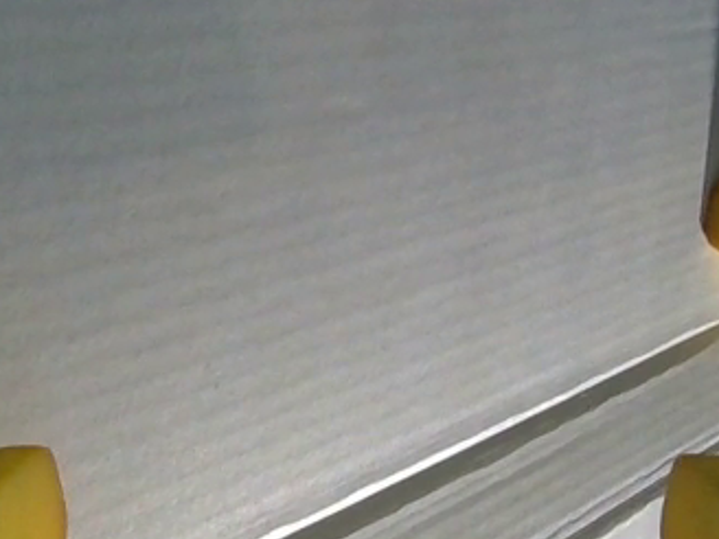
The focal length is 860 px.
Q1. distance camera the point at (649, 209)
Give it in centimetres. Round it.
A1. 17 centimetres.

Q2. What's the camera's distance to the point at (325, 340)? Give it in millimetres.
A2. 130 millimetres.

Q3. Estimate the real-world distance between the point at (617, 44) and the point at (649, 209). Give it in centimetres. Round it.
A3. 4 centimetres.

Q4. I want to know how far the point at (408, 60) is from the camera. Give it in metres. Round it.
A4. 0.12 metres.

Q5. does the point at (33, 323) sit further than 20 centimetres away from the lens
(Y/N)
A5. N.

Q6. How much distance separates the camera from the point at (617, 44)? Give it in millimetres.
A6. 152 millimetres.

